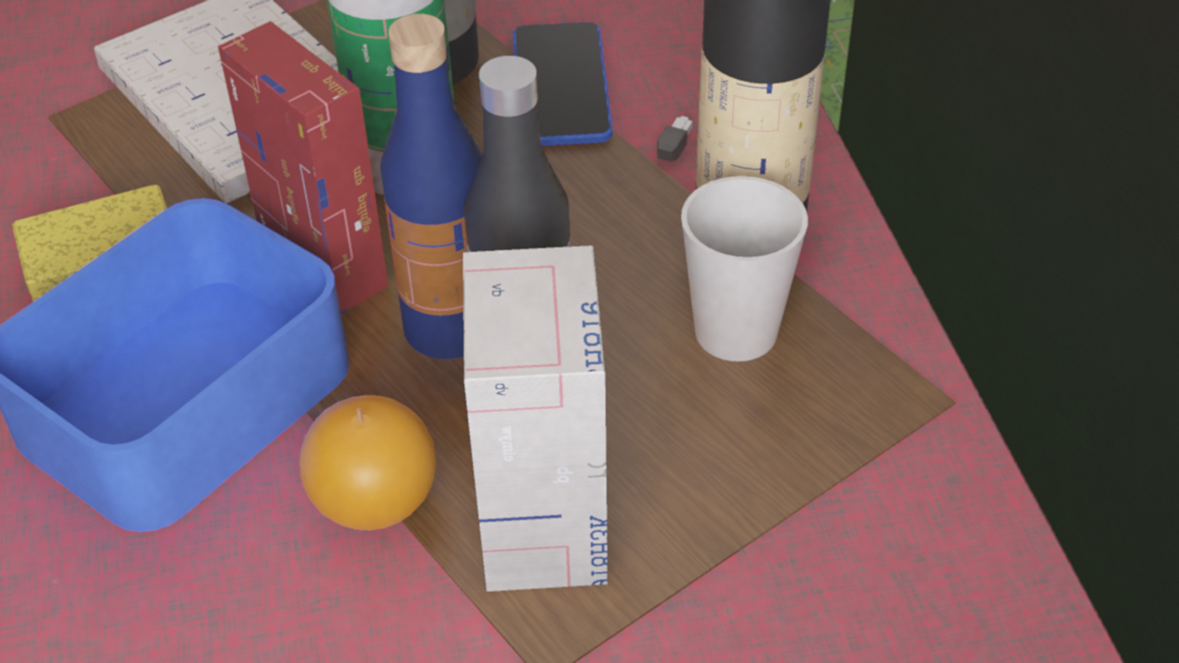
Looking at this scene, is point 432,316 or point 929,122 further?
point 929,122

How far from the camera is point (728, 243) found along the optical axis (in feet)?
3.326

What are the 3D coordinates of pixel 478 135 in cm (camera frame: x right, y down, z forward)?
(-8.1, -14.3, 117.1)

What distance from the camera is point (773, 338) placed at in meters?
1.012

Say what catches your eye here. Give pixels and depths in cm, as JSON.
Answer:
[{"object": "phone", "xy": [567, 81], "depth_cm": 120.1}, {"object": "bin", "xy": [165, 354], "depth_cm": 102.0}]

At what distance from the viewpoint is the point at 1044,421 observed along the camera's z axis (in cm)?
135.2

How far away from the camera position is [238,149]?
3.722 ft

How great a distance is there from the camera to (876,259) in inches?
42.46

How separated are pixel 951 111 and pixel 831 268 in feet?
1.384

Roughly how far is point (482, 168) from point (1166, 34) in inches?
19.07

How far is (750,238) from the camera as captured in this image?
101.0 cm

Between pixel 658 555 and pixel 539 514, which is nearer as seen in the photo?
pixel 539 514

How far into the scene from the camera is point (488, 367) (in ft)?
2.533

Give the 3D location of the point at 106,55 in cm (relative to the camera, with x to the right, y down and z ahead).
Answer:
(-36.6, -20.9, 121.4)

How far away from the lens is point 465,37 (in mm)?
1196

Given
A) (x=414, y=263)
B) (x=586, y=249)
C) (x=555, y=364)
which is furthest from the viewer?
(x=414, y=263)

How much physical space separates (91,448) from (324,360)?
15.7 cm

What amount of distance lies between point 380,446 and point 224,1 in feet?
1.730
